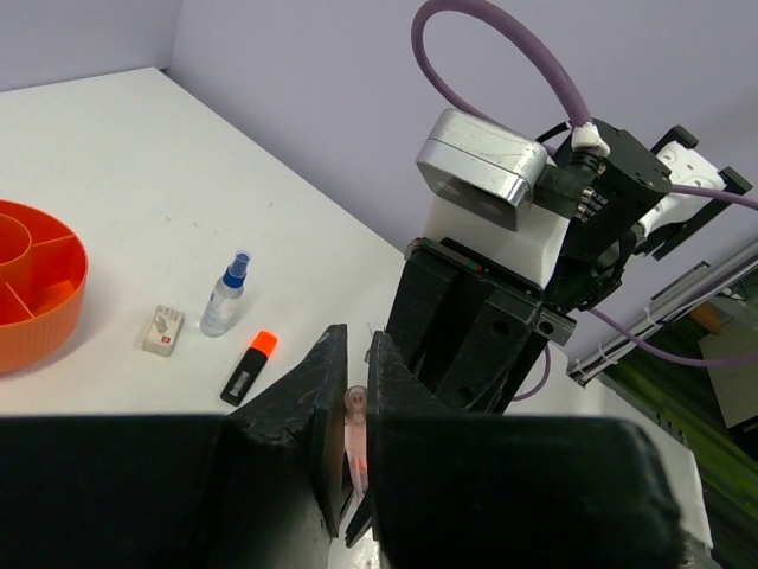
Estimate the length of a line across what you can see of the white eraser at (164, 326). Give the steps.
Real size ≈ 5.4 cm
Opposite edges: (155, 352), (171, 309)
Size in pixels = √((171 − 155)² + (352 − 309)²) = 46 px
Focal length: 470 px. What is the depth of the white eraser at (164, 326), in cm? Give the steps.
Distance = focal length × real size ÷ size in pixels = 470 × 5.4 ÷ 46 = 55.2 cm
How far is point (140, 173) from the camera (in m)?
0.674
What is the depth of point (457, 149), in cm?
16.1
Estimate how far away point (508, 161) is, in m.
0.156
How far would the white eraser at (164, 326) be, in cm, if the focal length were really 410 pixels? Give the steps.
Distance = focal length × real size ÷ size in pixels = 410 × 5.4 ÷ 46 = 48.1 cm
